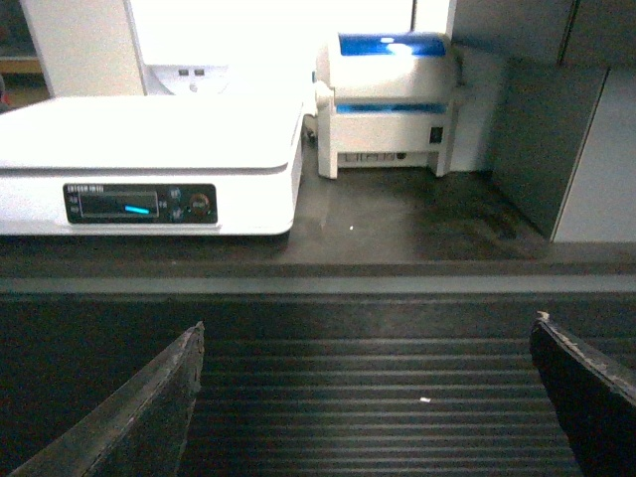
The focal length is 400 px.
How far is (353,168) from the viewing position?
0.560m

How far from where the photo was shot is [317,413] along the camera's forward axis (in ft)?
1.414

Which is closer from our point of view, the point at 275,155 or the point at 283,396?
the point at 275,155

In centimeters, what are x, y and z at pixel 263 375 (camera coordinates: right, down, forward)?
(-6.3, 12.9, 40.2)

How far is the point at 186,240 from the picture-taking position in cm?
37.4

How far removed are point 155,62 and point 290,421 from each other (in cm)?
52.2

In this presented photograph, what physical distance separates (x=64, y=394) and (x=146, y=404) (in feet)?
1.391

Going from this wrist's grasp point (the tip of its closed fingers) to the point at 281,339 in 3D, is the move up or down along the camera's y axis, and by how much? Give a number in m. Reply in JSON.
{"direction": "down", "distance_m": 0.066}

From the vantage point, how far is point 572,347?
8.7cm

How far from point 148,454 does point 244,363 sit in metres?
0.330

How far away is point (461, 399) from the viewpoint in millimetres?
424

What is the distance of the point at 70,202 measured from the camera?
333mm

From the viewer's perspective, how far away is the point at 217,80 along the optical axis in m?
0.612

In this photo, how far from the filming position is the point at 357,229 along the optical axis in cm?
40.5

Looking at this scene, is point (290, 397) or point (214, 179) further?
point (290, 397)

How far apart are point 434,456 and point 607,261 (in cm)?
28.4

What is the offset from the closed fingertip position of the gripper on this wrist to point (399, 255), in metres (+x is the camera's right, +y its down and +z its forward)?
(0.056, -0.014, 0.258)

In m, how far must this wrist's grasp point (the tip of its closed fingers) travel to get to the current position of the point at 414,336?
0.300

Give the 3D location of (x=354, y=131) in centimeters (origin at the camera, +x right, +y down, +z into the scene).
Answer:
(3.3, -14.0, 48.9)

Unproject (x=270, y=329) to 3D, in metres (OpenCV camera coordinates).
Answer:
(-0.052, 0.078, 0.375)

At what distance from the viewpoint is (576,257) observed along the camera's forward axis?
1.167 ft

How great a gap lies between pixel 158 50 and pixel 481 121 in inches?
17.91

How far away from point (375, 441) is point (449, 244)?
0.244 m

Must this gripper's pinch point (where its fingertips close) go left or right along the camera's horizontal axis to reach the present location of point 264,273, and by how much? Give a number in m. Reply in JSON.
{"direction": "left", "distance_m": 0.063}
